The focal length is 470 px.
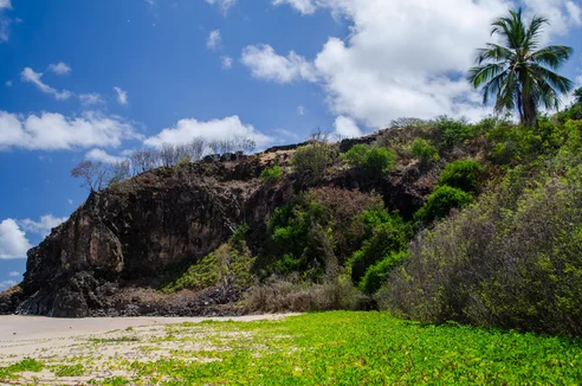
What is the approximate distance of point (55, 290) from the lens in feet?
130

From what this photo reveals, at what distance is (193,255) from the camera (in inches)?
1776

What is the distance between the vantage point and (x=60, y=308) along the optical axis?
35.6 m

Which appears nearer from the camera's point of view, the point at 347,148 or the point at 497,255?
the point at 497,255

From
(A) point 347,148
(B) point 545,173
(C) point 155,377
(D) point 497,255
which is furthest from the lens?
(A) point 347,148

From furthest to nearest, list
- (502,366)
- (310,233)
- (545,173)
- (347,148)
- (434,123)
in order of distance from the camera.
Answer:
(347,148) → (434,123) → (310,233) → (545,173) → (502,366)

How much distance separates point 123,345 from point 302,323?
6171 millimetres

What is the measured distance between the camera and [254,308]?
27.5 meters

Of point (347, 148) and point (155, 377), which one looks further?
point (347, 148)

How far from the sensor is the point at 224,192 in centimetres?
4789

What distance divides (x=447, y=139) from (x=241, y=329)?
27052 millimetres

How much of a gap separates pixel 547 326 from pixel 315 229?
23.0m

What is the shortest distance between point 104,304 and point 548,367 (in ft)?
125

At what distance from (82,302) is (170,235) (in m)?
12.2

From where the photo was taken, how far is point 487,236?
12.1 m

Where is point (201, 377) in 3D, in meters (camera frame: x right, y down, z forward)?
(-1.38, 2.84, 7.14)

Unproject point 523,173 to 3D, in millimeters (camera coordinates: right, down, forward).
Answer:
(8093, -674, 16559)

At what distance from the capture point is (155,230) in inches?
1844

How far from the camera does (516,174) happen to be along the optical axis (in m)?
15.8

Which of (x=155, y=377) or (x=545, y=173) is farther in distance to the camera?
(x=545, y=173)

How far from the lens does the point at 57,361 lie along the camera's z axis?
31.7ft

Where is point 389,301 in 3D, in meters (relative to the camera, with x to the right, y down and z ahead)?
(3.69, 4.06, 17.57)

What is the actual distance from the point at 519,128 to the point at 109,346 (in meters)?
24.5
